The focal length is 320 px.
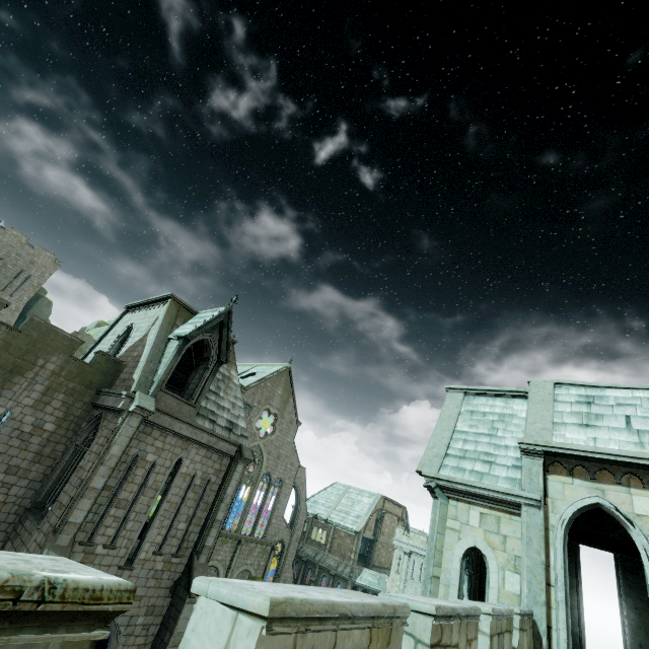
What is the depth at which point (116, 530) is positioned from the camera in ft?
45.3

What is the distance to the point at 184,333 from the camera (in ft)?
55.0

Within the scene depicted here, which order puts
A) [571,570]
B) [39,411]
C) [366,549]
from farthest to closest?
[366,549] > [39,411] > [571,570]

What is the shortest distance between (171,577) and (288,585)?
1765 cm

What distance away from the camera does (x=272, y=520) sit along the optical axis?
40219 millimetres

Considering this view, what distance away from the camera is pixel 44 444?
14.8 m

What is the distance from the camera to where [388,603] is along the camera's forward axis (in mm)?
2801

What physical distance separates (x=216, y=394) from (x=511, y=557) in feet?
49.8

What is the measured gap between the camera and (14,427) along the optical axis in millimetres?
14039

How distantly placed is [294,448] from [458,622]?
140ft

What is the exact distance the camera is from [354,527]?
47.2 metres

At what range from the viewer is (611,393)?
35.9ft

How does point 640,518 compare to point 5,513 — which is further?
point 5,513

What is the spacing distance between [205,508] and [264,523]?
29.2 m

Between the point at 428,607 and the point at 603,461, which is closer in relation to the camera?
the point at 428,607

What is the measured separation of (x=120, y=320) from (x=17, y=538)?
42.4ft

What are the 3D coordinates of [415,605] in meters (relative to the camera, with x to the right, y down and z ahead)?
(1.01, 3.15, 3.63)

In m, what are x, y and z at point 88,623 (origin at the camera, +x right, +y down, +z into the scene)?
(-0.83, 1.05, 1.15)

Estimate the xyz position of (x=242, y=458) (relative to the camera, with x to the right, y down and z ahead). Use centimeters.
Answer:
(-456, 750, 1811)

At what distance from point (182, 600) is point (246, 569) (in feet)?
85.6

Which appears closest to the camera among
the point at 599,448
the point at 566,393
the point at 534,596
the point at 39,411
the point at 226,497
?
the point at 534,596

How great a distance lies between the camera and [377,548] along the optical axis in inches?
1949

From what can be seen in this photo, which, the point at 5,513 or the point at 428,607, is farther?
the point at 5,513
